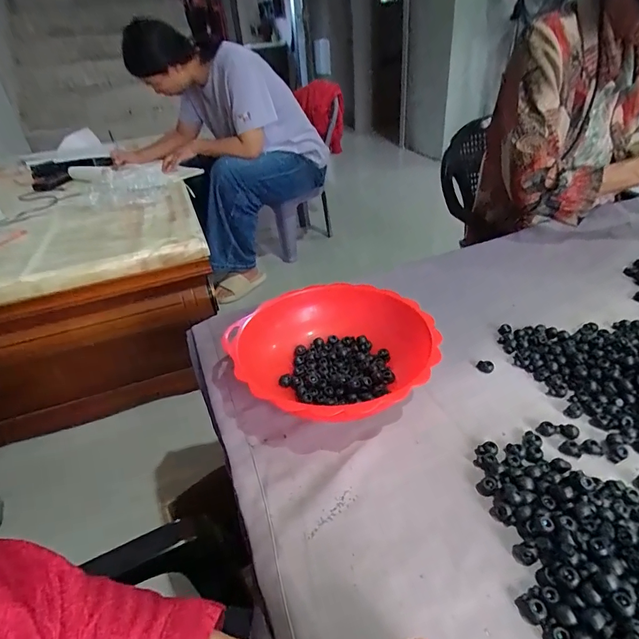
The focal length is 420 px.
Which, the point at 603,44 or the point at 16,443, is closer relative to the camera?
the point at 603,44

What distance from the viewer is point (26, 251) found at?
44.36 inches

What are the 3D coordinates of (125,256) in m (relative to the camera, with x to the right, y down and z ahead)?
(-0.489, -0.160, 1.059)

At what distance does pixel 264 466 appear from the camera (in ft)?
1.46

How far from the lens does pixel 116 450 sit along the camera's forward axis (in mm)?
1274

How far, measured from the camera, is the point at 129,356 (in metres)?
1.26

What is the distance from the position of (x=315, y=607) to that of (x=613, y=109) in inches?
42.01

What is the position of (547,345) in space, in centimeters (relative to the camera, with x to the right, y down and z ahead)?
(30.2, 3.4, 55.7)

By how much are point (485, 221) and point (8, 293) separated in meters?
1.18

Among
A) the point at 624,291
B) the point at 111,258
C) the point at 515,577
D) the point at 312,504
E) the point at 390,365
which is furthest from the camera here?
the point at 111,258

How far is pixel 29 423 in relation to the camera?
1221 mm

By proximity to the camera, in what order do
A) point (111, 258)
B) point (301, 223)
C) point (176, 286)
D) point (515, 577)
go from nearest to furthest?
point (515, 577), point (111, 258), point (176, 286), point (301, 223)

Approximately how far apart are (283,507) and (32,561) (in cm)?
19.8

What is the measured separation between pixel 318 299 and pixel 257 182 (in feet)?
3.94

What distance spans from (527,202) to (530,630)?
0.71 m

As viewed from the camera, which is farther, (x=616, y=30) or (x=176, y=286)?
(x=176, y=286)

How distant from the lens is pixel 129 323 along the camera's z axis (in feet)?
3.77

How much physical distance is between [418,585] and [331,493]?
0.11 m

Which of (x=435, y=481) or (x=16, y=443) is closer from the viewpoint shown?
(x=435, y=481)

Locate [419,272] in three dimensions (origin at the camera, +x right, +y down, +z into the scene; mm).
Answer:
(201, -95, 842)

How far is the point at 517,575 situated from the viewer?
0.34m

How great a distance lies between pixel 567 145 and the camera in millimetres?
842

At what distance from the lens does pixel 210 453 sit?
1.11m
